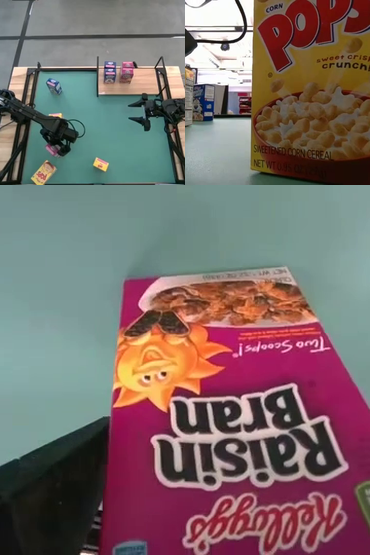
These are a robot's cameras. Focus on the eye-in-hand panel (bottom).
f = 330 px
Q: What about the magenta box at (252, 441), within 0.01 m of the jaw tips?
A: No
